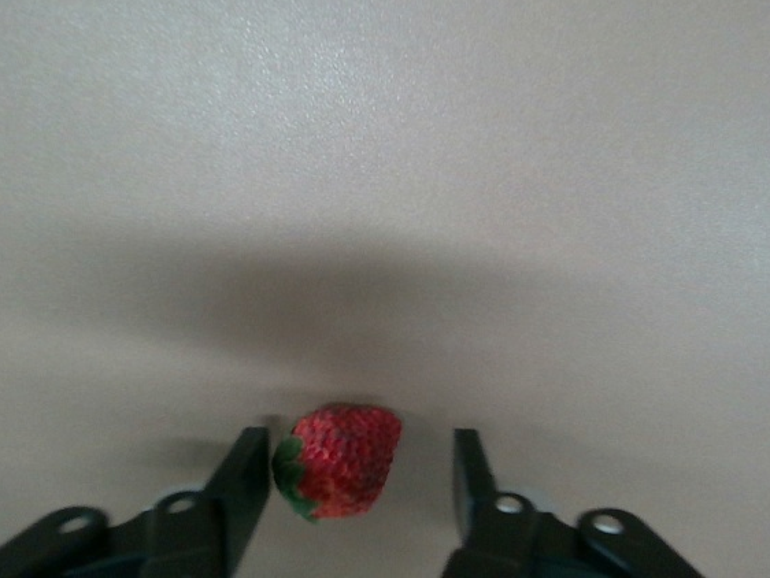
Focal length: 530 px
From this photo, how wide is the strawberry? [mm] approximately 31 mm
